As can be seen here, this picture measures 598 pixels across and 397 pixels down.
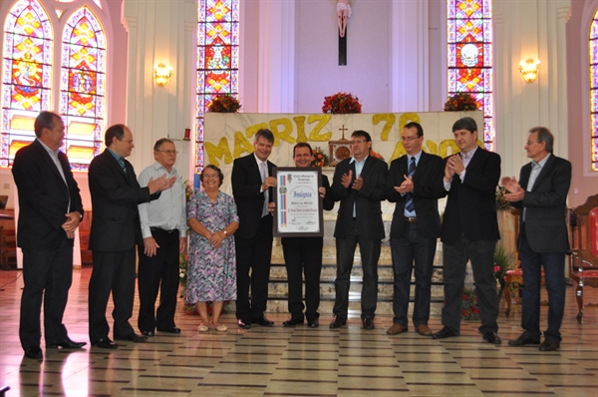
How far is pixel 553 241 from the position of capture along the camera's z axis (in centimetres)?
484

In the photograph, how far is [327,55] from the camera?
51.0 ft

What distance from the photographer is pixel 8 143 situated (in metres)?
15.6

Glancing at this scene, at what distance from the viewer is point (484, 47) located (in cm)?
1627

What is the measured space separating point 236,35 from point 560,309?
44.3 ft

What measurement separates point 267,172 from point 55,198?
2.12 metres

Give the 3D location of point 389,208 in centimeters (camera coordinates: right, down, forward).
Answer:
(154, 18, 1093)

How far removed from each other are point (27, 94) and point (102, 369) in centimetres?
1372

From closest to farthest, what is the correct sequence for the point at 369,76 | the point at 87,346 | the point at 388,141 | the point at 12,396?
the point at 12,396
the point at 87,346
the point at 388,141
the point at 369,76

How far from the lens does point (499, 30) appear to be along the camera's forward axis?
13.7 meters

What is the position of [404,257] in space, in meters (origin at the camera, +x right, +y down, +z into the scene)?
(0.92, 0.52, 5.63)

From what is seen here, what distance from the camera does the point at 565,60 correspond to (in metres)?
12.5

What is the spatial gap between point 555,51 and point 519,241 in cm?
865

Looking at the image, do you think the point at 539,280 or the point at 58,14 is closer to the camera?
the point at 539,280

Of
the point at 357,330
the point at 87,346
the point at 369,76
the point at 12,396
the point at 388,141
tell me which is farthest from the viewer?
the point at 369,76

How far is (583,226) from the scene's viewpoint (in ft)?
23.0

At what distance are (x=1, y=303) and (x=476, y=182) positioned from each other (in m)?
5.69

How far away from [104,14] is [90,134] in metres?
3.26

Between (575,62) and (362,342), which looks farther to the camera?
(575,62)

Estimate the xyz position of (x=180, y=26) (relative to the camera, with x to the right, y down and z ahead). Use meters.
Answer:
(-2.45, -3.57, 13.29)

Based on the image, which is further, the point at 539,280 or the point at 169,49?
the point at 169,49

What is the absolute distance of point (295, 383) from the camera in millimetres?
3658

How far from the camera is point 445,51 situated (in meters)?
16.1
